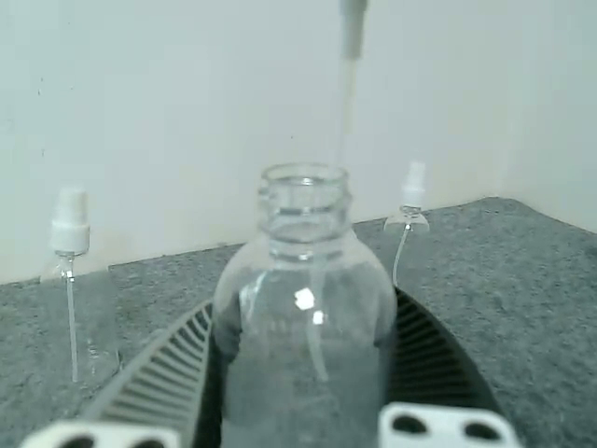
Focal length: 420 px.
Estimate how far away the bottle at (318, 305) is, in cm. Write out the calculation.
True span ≈ 4.9 cm
Edge pixels: (214, 305), (395, 305)
Apparent span = 395 - 214 = 181 px
Distance from the camera = focal length * true span / apparent span = 420 * 4.9 / 181 = 11.4 cm
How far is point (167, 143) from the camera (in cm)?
44.6
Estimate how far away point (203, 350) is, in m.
0.102
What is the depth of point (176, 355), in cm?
9.9
